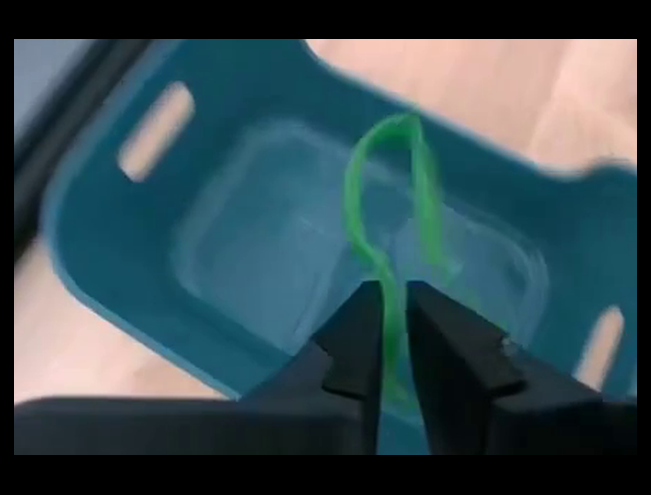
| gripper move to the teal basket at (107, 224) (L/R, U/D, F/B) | left 0.083 m, then up 0.010 m, then forward 0.032 m |
